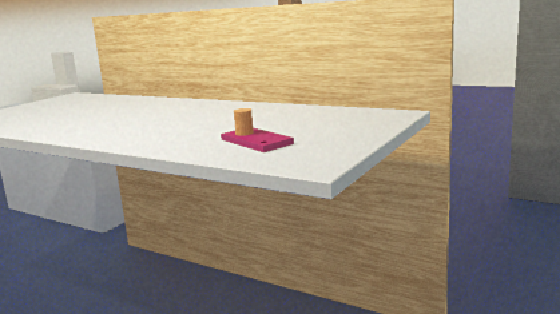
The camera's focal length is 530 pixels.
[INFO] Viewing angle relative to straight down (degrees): 73
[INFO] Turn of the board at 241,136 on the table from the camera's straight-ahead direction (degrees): 38
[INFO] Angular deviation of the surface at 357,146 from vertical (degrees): 90
